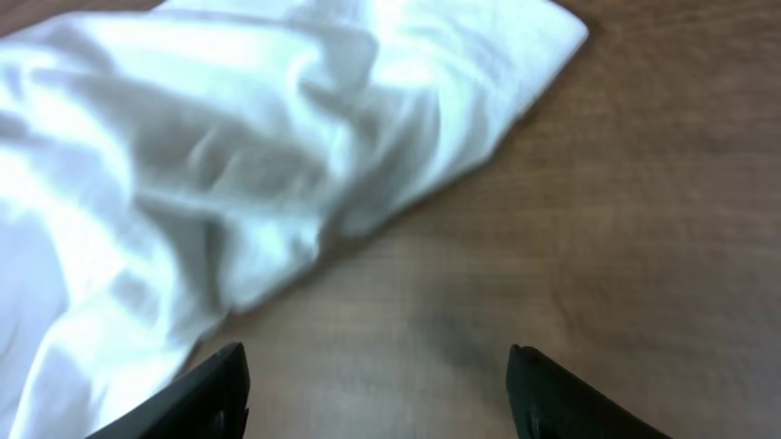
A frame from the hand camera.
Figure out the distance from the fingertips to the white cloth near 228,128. about 4.0 inches
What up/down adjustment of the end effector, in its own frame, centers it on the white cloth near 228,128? 1.6 inches up
